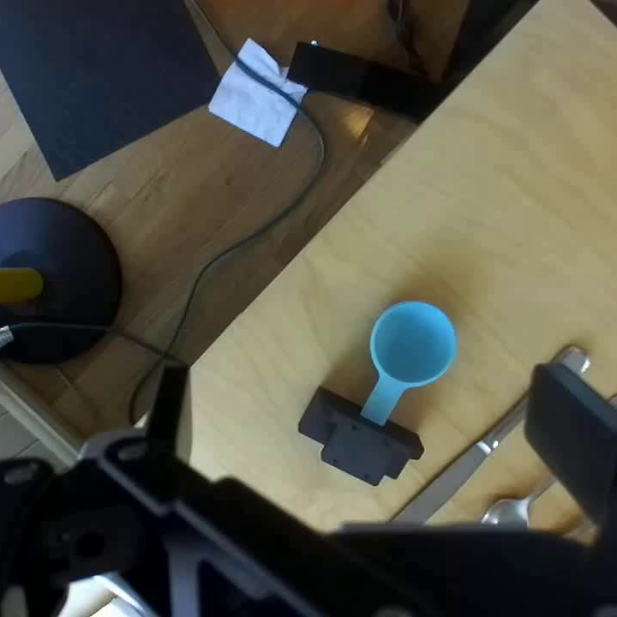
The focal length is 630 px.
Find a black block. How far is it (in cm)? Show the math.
Position in the image: (368, 451)
Edges: (303, 414), (405, 464)
Apparent span = sqrt((405 - 303)^2 + (464 - 414)^2) = 114 px
Physical span: about 9.3 cm
Distance = focal length * physical span / apparent span = 630 * 9.3 / 114 = 51.4 cm
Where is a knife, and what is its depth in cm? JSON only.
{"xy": [440, 489], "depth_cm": 56.3}
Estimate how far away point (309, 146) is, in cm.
128.4
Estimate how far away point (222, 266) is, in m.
1.330
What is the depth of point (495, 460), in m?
0.560
